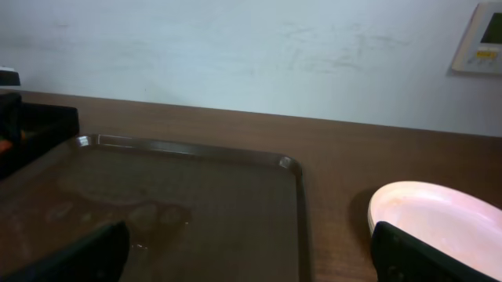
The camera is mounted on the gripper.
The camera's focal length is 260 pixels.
### so is the plates seen at (439, 219) left of the tool tip or what
Answer in JSON.
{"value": false}

### How far should the hand move laterally to line up with the tray seen at (195, 148) (inches)? Answer in JSON. Positive means right.
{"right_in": -4}

### The plates seen at (439, 219) — how far ahead of the fingertips along the approach axis (inches)? Answer in JSON.
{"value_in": 7}

### Along the approach direction, how far is the tray seen at (195, 148) past the fingertips (inches)? Answer in JSON.
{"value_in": 13}

